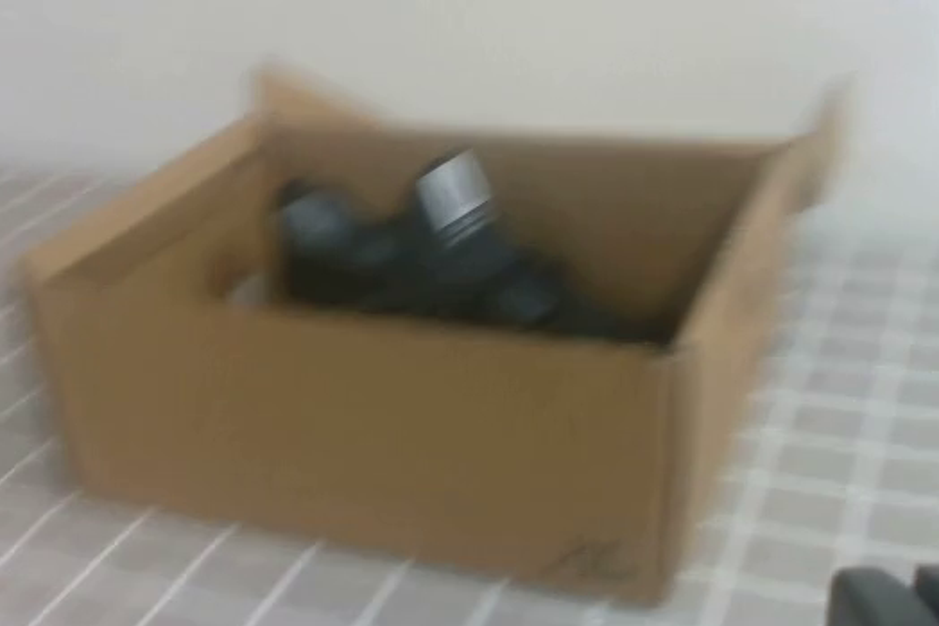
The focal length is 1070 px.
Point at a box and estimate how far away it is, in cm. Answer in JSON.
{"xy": [361, 433], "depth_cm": 47.5}
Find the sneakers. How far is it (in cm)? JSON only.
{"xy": [432, 252], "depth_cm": 56.7}
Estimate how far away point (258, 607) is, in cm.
48.0
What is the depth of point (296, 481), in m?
0.507
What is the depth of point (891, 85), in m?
0.705
